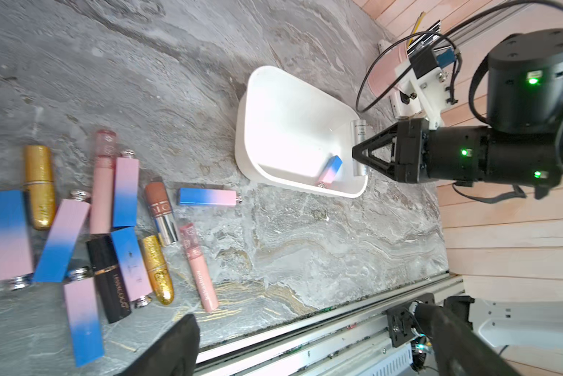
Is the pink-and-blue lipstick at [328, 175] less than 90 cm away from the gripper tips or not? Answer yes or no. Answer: Yes.
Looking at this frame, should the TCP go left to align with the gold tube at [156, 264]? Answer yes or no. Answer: Yes.
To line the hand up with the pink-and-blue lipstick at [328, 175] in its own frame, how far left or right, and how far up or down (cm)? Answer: The gripper should go 2.2 cm right and 10.0 cm down.
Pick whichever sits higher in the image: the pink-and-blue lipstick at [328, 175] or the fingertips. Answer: In the image, the pink-and-blue lipstick at [328, 175] appears higher than the fingertips.
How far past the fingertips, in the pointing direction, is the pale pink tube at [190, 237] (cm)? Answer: Approx. 17.2 cm.
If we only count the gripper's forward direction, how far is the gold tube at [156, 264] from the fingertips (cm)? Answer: 13.6 cm in the pointing direction.
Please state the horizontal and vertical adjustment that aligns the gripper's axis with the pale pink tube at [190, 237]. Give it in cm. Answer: The alignment correction needed for the pale pink tube at [190, 237] in the gripper's own frame is 15.1 cm left and 9.9 cm down.
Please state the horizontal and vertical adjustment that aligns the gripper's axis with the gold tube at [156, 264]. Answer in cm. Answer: The sideways and vertical offset from the gripper's axis to the gold tube at [156, 264] is 17.2 cm left and 10.5 cm down.
